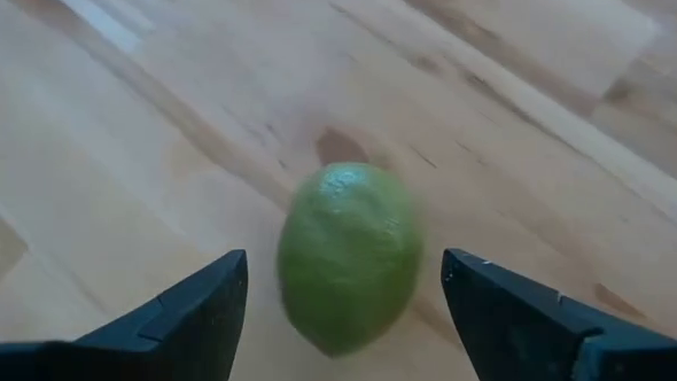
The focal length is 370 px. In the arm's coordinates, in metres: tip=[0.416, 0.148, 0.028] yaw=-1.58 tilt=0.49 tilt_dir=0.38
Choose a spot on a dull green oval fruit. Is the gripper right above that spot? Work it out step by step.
Dull green oval fruit: at (349, 256)
Where the gripper would land: (353, 263)
Offset right in the image ≈ -0.001 m
Offset up in the image ≈ 0.002 m
Image right, in the arm's axes = (cos(yaw), sin(yaw)) = (cos(-1.58), sin(-1.58)) = (-0.009, -1.000)
Image up, in the arm's axes = (-sin(yaw), cos(yaw)) = (1.000, -0.009)
Move = offset right * image right + offset up * image up = -0.001 * (-0.009, -1.000) + 0.002 * (1.000, -0.009) = (0.002, 0.001) m
New position = tip + move = (0.416, 0.148) + (0.002, 0.001) = (0.418, 0.149) m
Length of the move = sqrt(0.002^2 + 0.001^2) = 0.002 m
Lined up (within 0.02 m)? 0.002 < 0.02, so yes
